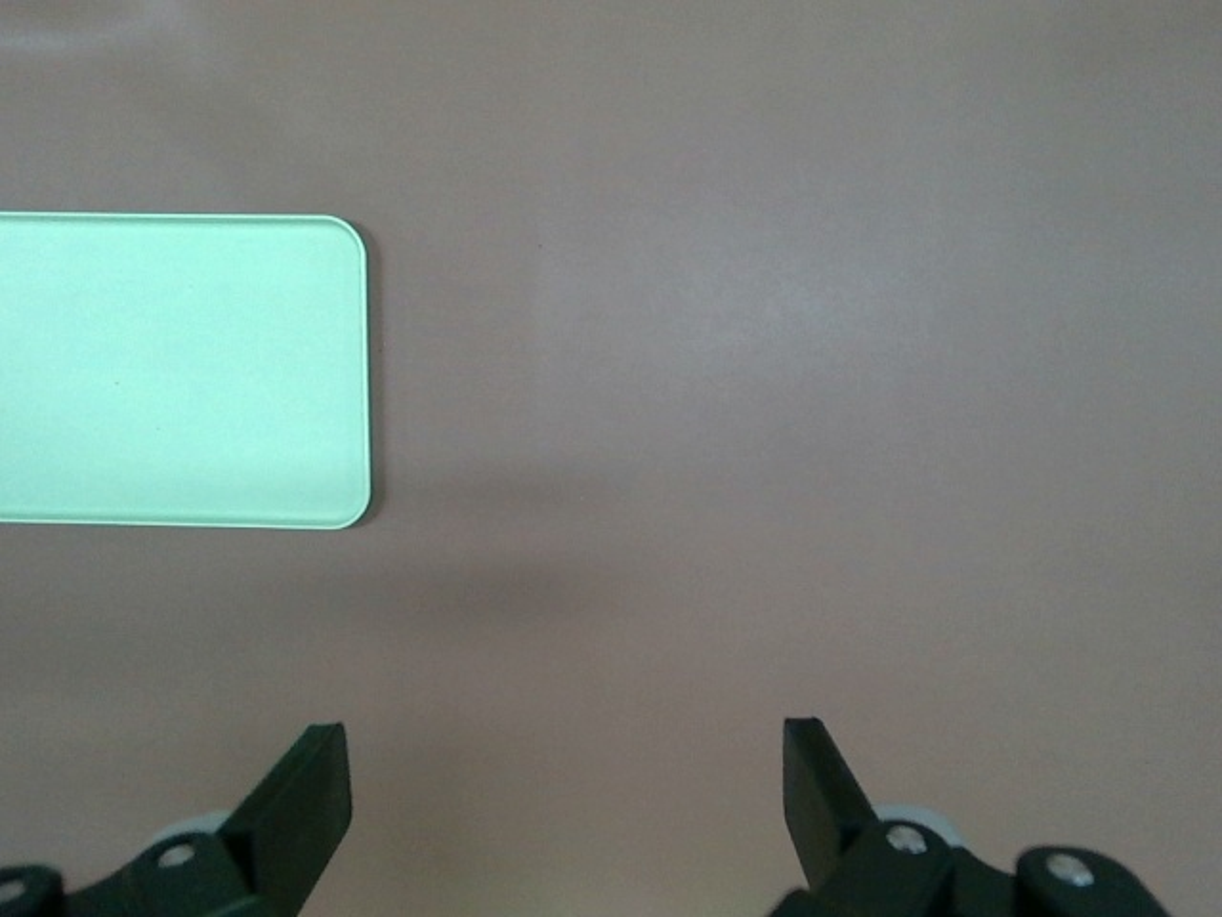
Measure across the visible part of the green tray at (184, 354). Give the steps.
Real size ~ 26.5 cm
Opposite edges: (185, 216), (185, 524)
Apparent size = 524 - 216 = 308 px
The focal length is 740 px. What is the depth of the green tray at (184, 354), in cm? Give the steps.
Distance = focal length * real size / apparent size = 740 * 26.5 / 308 = 63.7 cm
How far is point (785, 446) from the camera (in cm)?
63.2
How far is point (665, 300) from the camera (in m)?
0.620
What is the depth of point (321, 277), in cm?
62.1
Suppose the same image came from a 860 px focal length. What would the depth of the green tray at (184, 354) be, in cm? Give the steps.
Distance = focal length * real size / apparent size = 860 * 26.5 / 308 = 74.0 cm
